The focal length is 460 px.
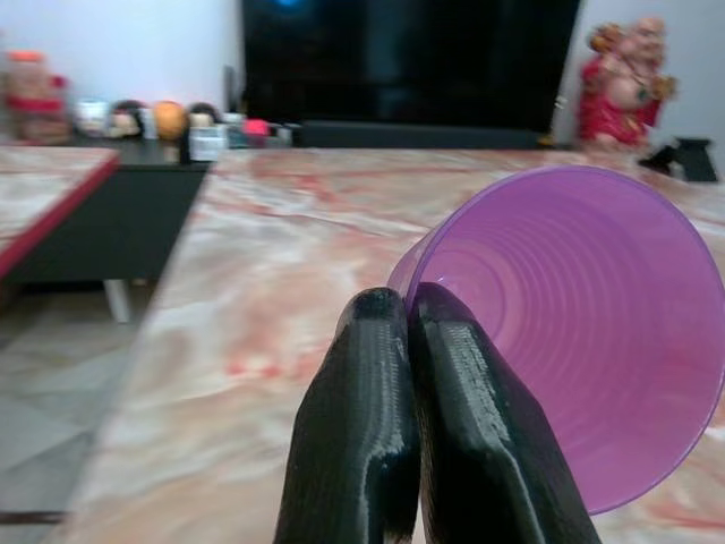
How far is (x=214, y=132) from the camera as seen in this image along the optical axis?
4.041ft

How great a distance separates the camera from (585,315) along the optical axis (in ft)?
0.47

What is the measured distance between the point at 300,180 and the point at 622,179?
21.88 inches

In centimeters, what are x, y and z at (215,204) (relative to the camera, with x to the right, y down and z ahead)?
(-17.5, -7.9, 53.0)

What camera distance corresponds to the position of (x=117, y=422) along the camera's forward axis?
237 mm

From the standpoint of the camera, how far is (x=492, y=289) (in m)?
0.17

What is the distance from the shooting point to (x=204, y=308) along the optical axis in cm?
33.5

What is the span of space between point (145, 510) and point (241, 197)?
412 mm

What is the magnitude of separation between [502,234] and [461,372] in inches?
3.77

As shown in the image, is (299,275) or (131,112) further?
(131,112)

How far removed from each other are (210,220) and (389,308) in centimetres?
44.3

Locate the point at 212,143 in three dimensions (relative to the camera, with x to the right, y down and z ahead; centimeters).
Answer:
(-41.1, -34.5, 121.3)

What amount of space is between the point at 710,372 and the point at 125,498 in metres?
0.22

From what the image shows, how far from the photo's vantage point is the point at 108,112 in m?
1.40

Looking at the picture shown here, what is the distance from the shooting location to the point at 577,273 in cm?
14.3

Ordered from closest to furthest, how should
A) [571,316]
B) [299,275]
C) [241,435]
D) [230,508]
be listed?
[571,316] < [230,508] < [241,435] < [299,275]

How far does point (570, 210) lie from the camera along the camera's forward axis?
0.13 metres

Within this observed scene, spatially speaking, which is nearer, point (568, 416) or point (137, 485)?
point (568, 416)

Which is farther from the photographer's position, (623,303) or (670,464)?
(623,303)

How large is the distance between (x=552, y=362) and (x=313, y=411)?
110 mm

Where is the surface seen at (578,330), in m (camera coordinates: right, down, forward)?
(0.068, 0.019, 0.145)

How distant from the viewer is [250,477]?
21.1 centimetres

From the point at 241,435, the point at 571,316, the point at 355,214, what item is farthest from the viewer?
the point at 355,214
